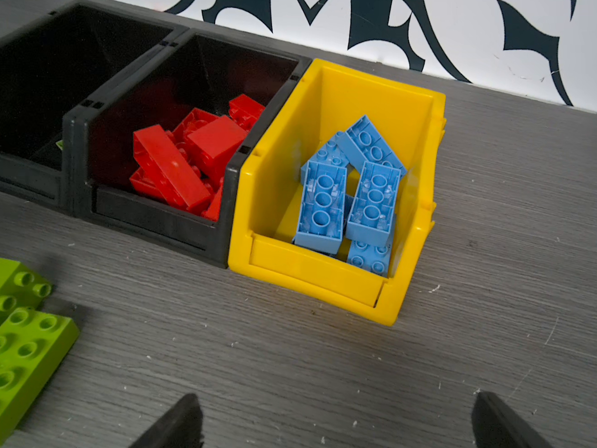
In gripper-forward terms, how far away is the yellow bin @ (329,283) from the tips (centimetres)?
10.7 centimetres
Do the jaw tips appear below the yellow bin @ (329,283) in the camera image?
yes
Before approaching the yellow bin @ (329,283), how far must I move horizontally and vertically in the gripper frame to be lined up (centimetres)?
0.6 centimetres to the left; 3.2 centimetres down
